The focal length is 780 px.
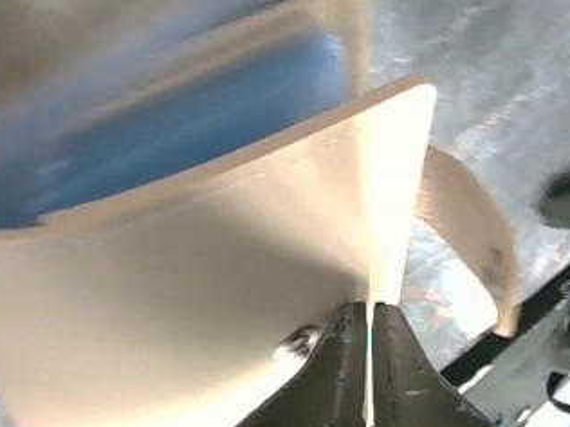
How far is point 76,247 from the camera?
0.111 metres

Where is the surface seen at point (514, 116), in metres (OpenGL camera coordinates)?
(0.060, 0.025, -0.198)

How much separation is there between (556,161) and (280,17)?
0.446 ft

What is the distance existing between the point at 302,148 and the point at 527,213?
14.9cm

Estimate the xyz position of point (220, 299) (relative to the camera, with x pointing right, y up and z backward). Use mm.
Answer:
(-10, -14, -128)

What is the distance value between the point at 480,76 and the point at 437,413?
0.351 feet

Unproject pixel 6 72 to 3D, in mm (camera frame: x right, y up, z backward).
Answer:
(-35, 18, -106)

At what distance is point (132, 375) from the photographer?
5.21 inches

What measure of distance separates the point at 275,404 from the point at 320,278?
4.2 centimetres

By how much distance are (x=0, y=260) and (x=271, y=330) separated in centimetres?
4.8

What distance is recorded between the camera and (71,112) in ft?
0.380

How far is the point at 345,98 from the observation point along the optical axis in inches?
5.47

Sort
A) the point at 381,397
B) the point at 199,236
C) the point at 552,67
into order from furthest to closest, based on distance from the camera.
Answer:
the point at 552,67
the point at 199,236
the point at 381,397

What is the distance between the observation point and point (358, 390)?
3.89 inches

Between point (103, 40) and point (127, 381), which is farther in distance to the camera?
point (127, 381)

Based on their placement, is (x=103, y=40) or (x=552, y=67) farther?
(x=552, y=67)

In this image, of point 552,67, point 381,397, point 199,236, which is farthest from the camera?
point 552,67

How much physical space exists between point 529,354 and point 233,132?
254 millimetres

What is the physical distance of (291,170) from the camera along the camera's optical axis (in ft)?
0.383

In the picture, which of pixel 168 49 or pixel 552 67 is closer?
pixel 168 49

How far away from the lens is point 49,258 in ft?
0.363

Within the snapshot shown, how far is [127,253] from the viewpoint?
11.4cm

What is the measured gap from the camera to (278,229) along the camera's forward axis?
12.4 cm
